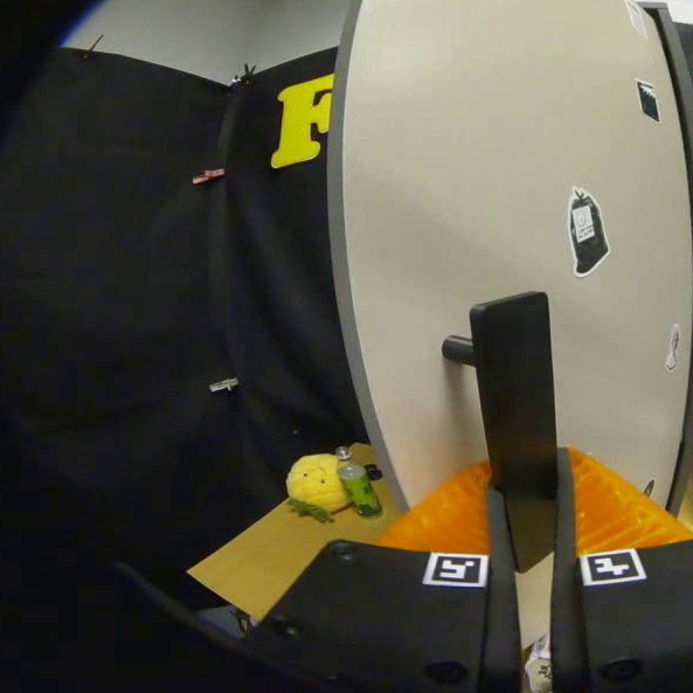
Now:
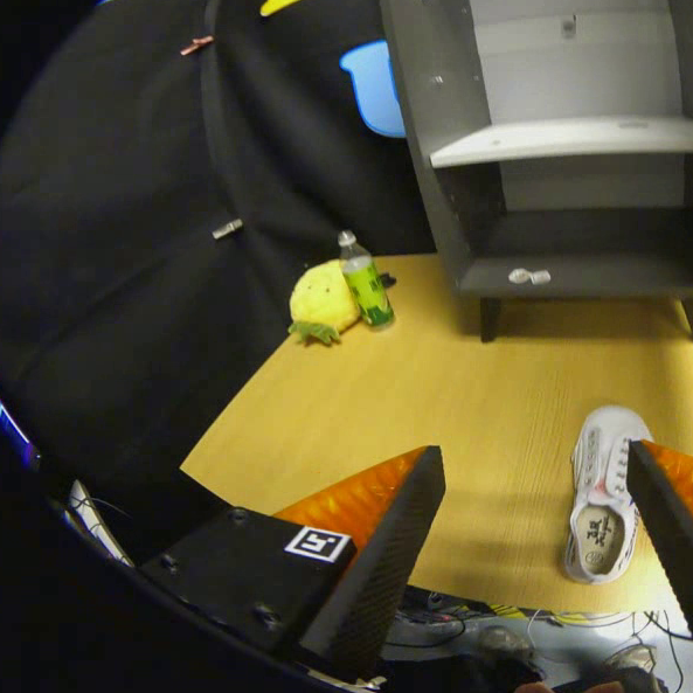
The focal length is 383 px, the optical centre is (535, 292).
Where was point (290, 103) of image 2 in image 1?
[290, 288]
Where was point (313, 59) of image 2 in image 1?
[315, 244]
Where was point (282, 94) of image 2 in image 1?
[283, 276]
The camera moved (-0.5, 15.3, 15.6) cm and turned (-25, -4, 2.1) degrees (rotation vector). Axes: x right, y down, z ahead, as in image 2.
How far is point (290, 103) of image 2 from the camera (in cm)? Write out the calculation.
Match in image 1: (290, 288)
Lens distortion: too large to triangulate
Depth by eye ≈ 66.7 cm
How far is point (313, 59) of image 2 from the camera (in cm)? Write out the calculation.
Match in image 1: (315, 244)
Lens distortion: too large to triangulate
Depth by eye ≈ 61.4 cm
